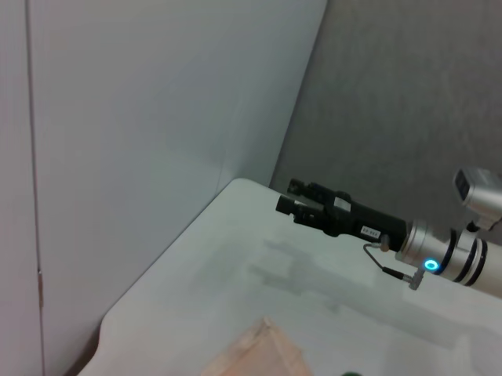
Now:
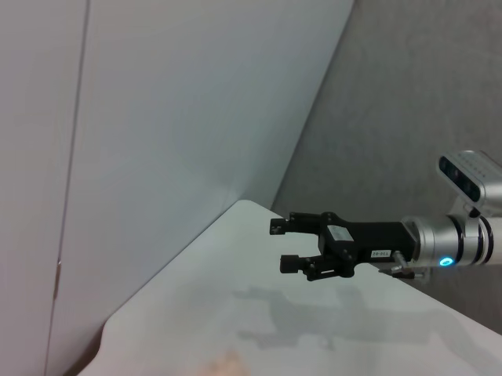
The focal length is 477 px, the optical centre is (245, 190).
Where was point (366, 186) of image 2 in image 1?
[366, 151]
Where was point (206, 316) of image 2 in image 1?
[205, 303]
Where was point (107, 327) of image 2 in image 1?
[105, 323]
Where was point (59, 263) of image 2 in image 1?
[39, 272]
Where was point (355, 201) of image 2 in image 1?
[356, 168]
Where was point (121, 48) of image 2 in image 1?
[74, 46]
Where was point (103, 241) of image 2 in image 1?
[87, 243]
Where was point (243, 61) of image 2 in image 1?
[220, 39]
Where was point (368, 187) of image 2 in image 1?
[368, 153]
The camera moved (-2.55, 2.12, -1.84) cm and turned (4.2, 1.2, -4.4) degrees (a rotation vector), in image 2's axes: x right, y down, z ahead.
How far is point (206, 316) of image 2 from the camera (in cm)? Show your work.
Match in image 1: (205, 303)
Lens distortion: small
Without the rotation = (205, 303) rotated by (-4.2, -1.2, 4.4) degrees = (184, 337)
Parallax in x = 184 - 206 = -22 px
Pixels from centre = 184 - 245 = -61 px
Depth = (focal length * move right - pixels from centre * move ahead) / parallax = (477 * (-2.55) - (-61) * (-1.84)) / (-22) = (-1216.35 - 112.24) / (-22) = -1328.59 / (-22) = 60.4 cm
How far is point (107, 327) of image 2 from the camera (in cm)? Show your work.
Match in image 1: (105, 323)
Lens distortion: small
Without the rotation = (105, 323) rotated by (-4.2, -1.2, 4.4) degrees = (79, 351)
Parallax in x = 79 - 107 = -28 px
Pixels from centre = 79 - 245 = -166 px
Depth = (focal length * move right - pixels from centre * move ahead) / parallax = (477 * (-2.55) - (-166) * (-1.84)) / (-28) = (-1216.35 - 305.44) / (-28) = -1521.79 / (-28) = 54.3 cm
